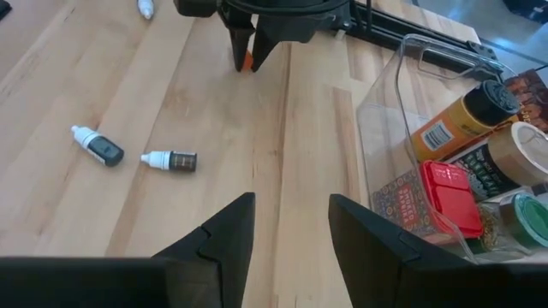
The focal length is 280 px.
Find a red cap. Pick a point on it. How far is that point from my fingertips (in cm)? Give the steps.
Where the fingertips would meet: pixel (298, 203), depth ≈ 10.9 cm
Red cap: pixel (446, 183), depth ≈ 23.7 cm
Forward = object depth - fingertip depth = 23.7 - 10.9 = 12.8 cm
Right of the fingertips ≈ 14.0 cm
Down from the fingertips ≈ 0.5 cm
Distance = √(forward² + right² + down²) = √(12.8² + 14.0² + 0.5²) = 19.0 cm
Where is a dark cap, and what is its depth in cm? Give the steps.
Pixel: (491, 103)
Opposite edges: (473, 116), (508, 91)
Apparent size = √((508 - 473)² + (116 - 91)²) = 43 px
True size ≈ 4.5 cm
Distance = focal length · true size / apparent size = 280 · 4.5 / 43 = 29.3 cm
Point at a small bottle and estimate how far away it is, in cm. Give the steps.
Pixel: (101, 148)
Opposite edges: (73, 127), (119, 161)
Apparent size = √((119 - 73)² + (161 - 127)²) = 57 px
True size ≈ 5.2 cm
Distance = focal length · true size / apparent size = 280 · 5.2 / 57 = 25.5 cm
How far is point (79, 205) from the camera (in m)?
0.225
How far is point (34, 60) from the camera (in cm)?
27.5
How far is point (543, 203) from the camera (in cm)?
21.9
